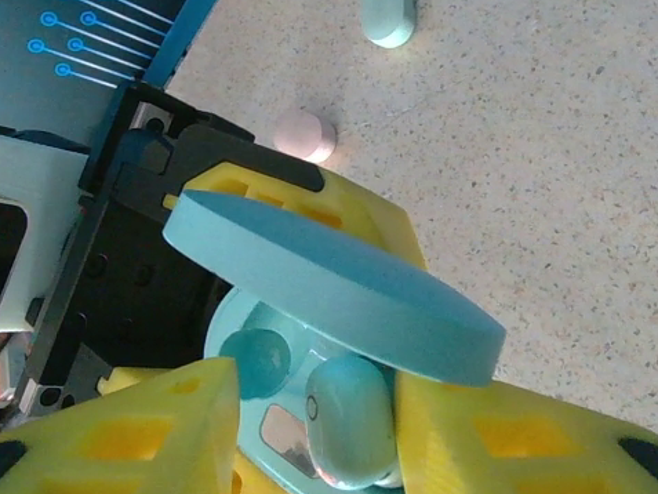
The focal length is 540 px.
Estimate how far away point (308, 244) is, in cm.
8.1
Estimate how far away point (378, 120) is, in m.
0.437
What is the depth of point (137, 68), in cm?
70.4
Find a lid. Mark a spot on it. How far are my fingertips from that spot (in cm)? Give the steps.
Where the fingertips would meet: at (317, 384), depth ≈ 9.3 cm
Lid: at (335, 282), depth ≈ 7.2 cm
Ahead = object depth - fingertip depth = 7.2 - 9.3 = -2.1 cm
Right of the fingertips ≈ 0.2 cm
Down from the fingertips ≈ -2.1 cm
Distance = √(ahead² + right² + down²) = √((-2.1)² + 0.2² + (-2.1)²) = 3.0 cm
